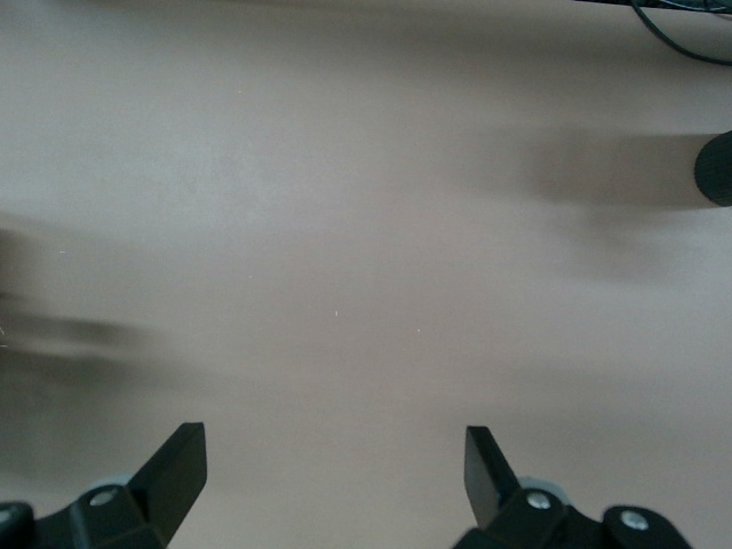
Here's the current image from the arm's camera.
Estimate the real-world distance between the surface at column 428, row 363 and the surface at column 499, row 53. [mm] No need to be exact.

426 millimeters.

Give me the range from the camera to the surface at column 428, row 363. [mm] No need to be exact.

612 millimeters.

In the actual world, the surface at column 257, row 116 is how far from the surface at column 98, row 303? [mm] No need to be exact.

355 millimeters.

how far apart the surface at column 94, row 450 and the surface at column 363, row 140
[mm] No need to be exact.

599 millimeters.

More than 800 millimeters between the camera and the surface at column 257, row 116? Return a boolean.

False

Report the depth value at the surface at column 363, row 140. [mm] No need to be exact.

599 millimeters.

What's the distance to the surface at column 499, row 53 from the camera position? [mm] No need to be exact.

581 millimeters.

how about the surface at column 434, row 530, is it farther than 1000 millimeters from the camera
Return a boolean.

False

